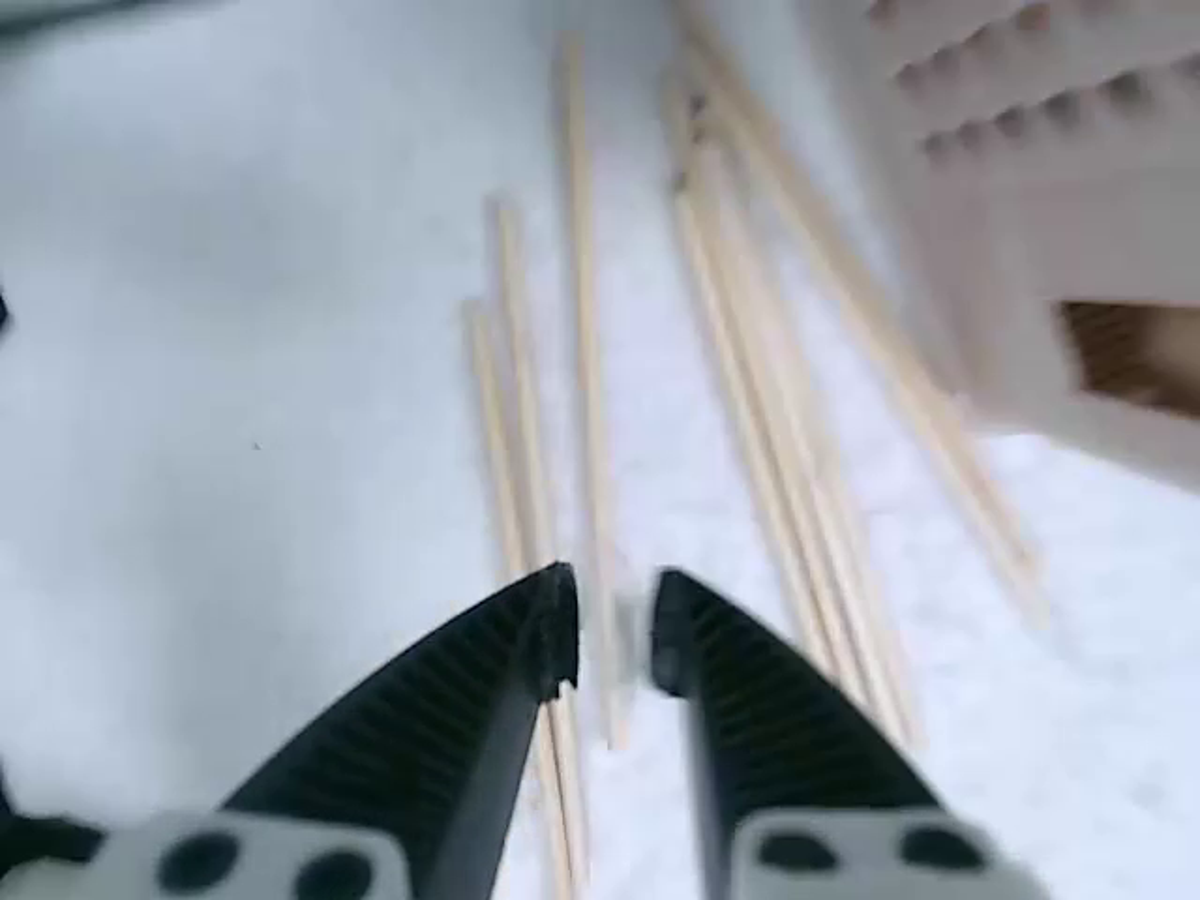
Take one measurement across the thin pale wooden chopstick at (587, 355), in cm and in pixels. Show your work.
Physical size ≈ 20.5 cm
Edges: (566, 38), (613, 747)
Apparent size = sqrt((613 - 566)^2 + (747 - 38)^2) = 711 px
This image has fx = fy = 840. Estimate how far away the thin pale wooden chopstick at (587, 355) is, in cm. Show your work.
Depth = focal length * physical size / apparent size = 840 * 20.5 / 711 = 24.2 cm
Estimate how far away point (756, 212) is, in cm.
23.7
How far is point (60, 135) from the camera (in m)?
0.221
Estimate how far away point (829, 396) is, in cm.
24.8
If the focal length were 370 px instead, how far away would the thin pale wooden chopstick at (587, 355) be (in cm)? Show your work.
Depth = focal length * physical size / apparent size = 370 * 20.5 / 711 = 10.7 cm
